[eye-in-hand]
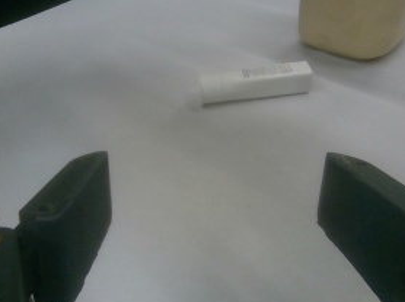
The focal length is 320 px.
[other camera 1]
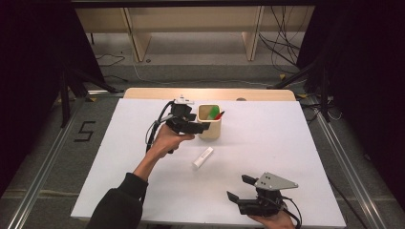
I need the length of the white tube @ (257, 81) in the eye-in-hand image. Roughly 8.8 cm
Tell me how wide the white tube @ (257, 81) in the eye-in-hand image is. Roughly 2.3 cm
